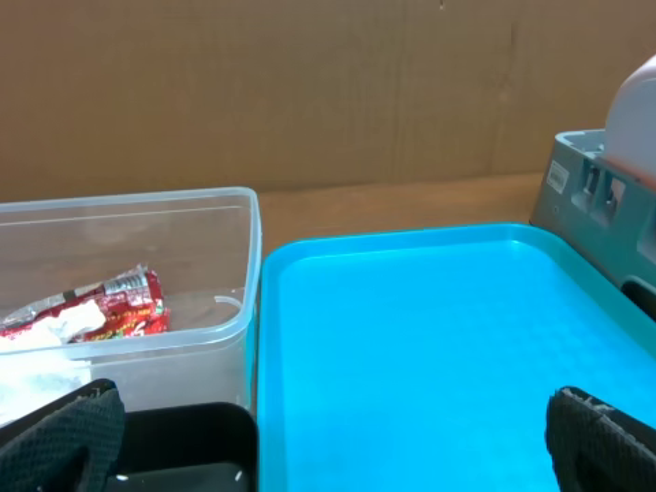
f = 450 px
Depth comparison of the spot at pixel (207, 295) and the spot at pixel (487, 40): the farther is the spot at pixel (487, 40).
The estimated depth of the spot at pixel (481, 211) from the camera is 55.4cm.
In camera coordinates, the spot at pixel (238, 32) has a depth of 51.9cm.
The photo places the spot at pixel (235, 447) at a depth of 26.0cm.
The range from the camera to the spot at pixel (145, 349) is 22.1cm.
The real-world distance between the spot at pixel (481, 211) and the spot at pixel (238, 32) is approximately 36.4cm.
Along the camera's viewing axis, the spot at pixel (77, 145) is 58.1cm out.
